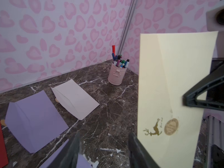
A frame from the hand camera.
(1) How far left or right of the fingertips is the round gold seal at [171, 126] in cm? Number only. Positive means right.
Solution: +9.3
(2) Give me the depth of the round gold seal at [171, 126]. Report lengths in cm. Number only.
Solution: 12.9
